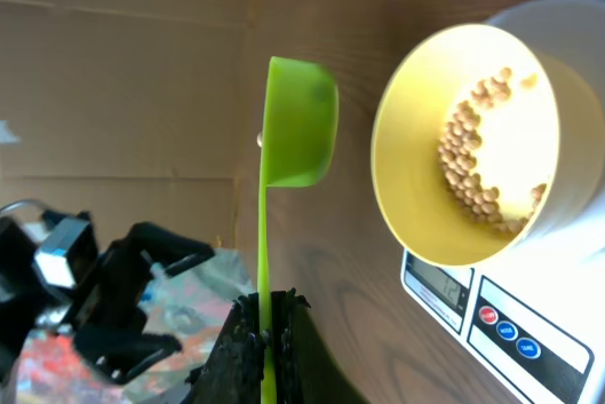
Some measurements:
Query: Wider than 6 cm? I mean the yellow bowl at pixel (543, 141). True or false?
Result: true
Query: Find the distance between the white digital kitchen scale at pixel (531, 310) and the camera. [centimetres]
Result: From the lens, the white digital kitchen scale at pixel (531, 310) is about 20.5 cm away.
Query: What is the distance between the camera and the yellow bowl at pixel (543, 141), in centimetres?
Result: The z-distance from the camera to the yellow bowl at pixel (543, 141) is 17.7 cm.
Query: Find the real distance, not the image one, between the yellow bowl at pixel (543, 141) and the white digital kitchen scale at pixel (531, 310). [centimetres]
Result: In the real scene, the yellow bowl at pixel (543, 141) and the white digital kitchen scale at pixel (531, 310) are separated by 9.5 cm, point to point.
